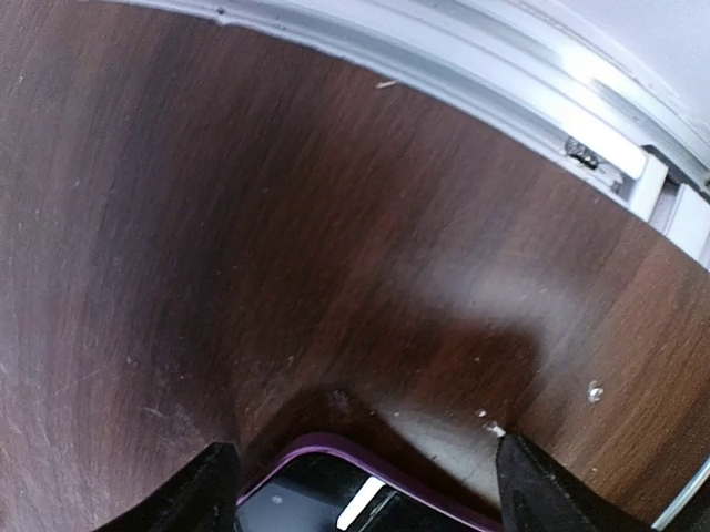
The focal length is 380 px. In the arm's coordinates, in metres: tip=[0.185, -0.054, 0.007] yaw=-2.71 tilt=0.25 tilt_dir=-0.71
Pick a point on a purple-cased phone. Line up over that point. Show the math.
Purple-cased phone: pixel (322, 442)
Spot straight below the gripper: (366, 464)
Gap right in the image: about -0.011 m
Gap up in the image: about 0.006 m
Image right, in the arm's axes = (cos(yaw), sin(yaw)) = (cos(-2.71), sin(-2.71)) = (-0.908, -0.418)
Image up, in the arm's axes = (-sin(yaw), cos(yaw)) = (0.418, -0.908)
Move = gap right * image right + gap up * image up = -0.011 * (-0.908, -0.418) + 0.006 * (0.418, -0.908) = (0.012, -0.001) m
Target = tip + move = (0.185, -0.054) + (0.012, -0.001) = (0.197, -0.055) m
Length of the move = sqrt(0.012^2 + (-0.001)^2) = 0.012 m
Lined up before the move (within 0.02 m)? 0.012 < 0.02, so yes
